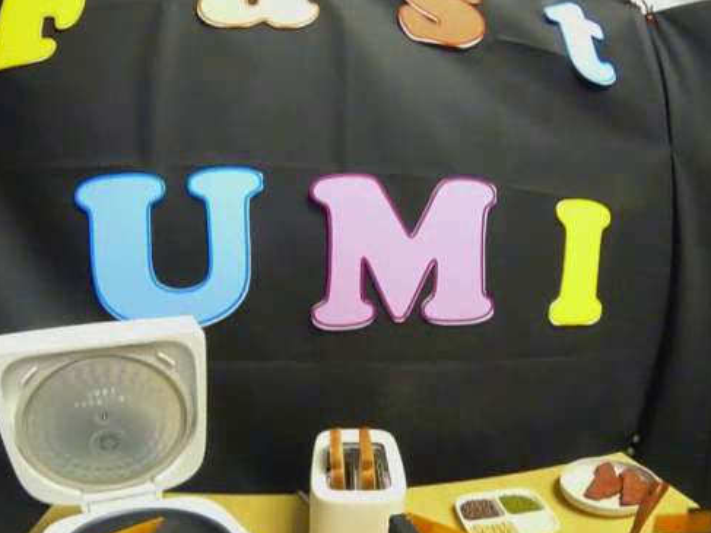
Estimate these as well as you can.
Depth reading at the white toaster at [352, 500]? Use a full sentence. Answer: Seen from the camera, the white toaster at [352, 500] lies at a depth of 52.1 cm.
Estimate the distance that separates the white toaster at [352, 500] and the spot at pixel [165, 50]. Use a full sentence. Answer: The 3D distance between the white toaster at [352, 500] and the spot at pixel [165, 50] comes to 87.0 cm.
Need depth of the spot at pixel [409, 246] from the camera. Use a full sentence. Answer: The depth of the spot at pixel [409, 246] is 84.0 cm.
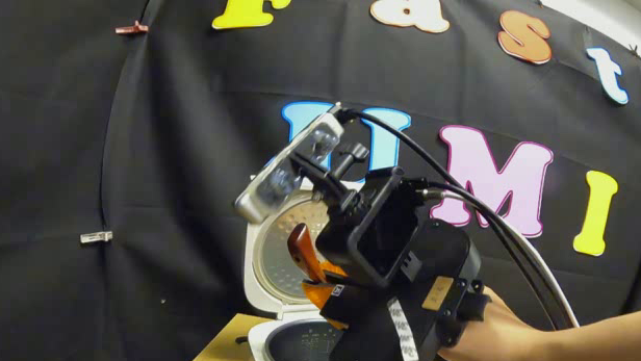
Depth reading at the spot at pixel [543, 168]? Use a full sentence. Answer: Seen from the camera, the spot at pixel [543, 168] lies at a depth of 82.5 cm.
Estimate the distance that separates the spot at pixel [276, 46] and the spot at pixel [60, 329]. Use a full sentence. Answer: The 3D distance between the spot at pixel [276, 46] and the spot at pixel [60, 329] comes to 102.8 cm.
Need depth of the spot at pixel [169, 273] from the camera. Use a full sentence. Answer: The depth of the spot at pixel [169, 273] is 84.1 cm.
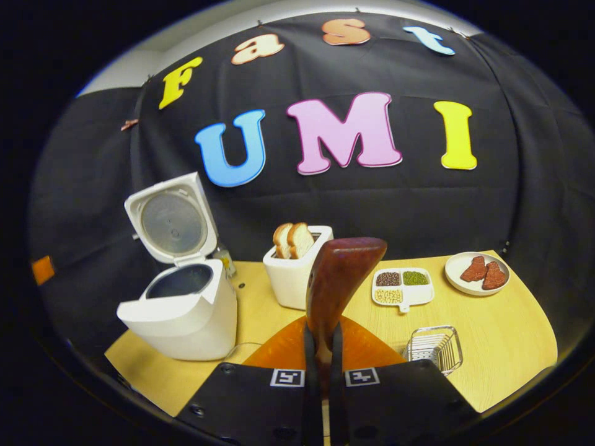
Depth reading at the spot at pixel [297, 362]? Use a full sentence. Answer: Seen from the camera, the spot at pixel [297, 362] lies at a depth of 7.5 cm.
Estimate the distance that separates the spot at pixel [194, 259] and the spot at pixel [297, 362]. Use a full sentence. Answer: The 3D distance between the spot at pixel [194, 259] and the spot at pixel [297, 362] comes to 50.0 cm.
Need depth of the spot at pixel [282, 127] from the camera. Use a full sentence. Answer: The depth of the spot at pixel [282, 127] is 63.6 cm.
